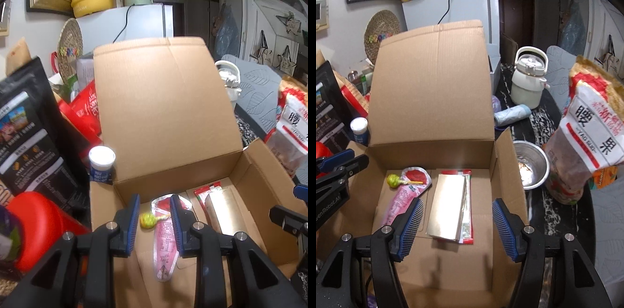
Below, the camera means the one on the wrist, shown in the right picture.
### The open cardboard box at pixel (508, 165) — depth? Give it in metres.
0.176 metres

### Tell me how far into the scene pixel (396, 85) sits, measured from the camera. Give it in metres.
0.219 metres

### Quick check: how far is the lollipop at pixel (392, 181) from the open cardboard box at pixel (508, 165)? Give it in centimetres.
22.4 centimetres

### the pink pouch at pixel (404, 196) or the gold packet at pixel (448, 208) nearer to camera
The gold packet

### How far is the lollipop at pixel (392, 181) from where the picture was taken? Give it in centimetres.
26.2 centimetres

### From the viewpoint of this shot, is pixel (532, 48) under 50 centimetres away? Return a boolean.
True

